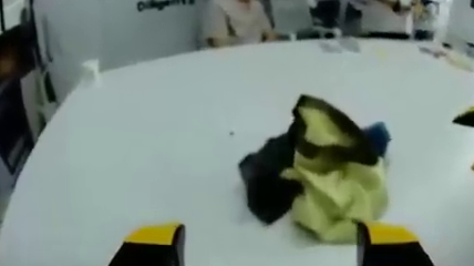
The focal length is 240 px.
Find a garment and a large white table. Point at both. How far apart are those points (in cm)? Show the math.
Garment: pixel (326, 171), depth ≈ 28.3 cm
Large white table: pixel (154, 143), depth ≈ 39.2 cm
Difference across the image ≈ 28.1 cm
Depth difference = 39.2 - 28.3 = 10.9 cm
Distance = √(difference across the image² + depth difference²) = √(28.1² + 10.9²) = 30.1 cm
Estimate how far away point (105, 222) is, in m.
0.241
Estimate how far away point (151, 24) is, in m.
2.069
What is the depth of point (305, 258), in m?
0.227
